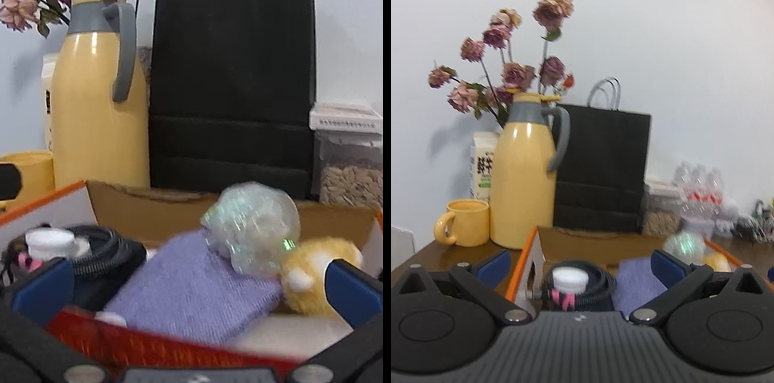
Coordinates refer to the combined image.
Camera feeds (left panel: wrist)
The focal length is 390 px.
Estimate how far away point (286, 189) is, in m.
0.552
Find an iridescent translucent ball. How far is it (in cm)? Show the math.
Position in the image: (252, 229)
Edges: (230, 263), (273, 188)
Span in pixels = sqrt((273 - 230)**2 + (263 - 188)**2) = 86 px
Actual span ~ 5.8 cm
Depth = focal length * actual span / span in pixels = 390 * 5.8 / 86 = 26.3 cm
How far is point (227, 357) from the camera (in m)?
0.166
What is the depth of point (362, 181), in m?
0.497
